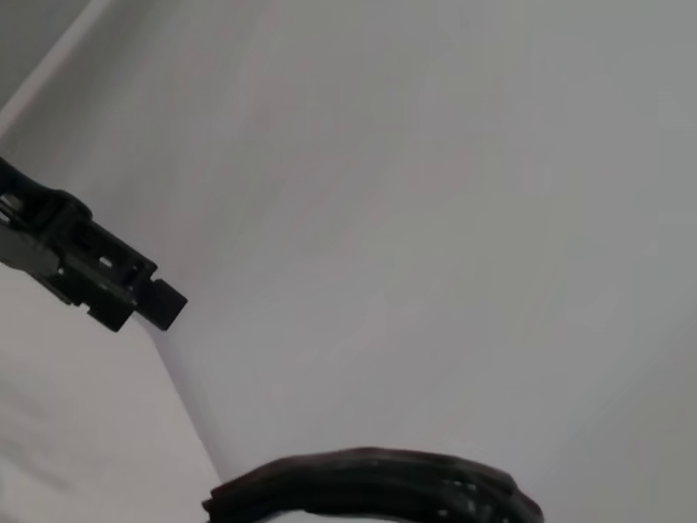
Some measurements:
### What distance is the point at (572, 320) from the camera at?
About 44.4 centimeters from the camera.

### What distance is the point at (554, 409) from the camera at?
About 43.5 centimeters from the camera.

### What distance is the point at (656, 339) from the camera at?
About 41.2 centimeters from the camera.

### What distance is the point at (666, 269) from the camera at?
About 42.1 centimeters from the camera.

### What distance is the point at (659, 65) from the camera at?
About 46.0 centimeters from the camera.

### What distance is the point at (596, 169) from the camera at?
About 46.4 centimeters from the camera.

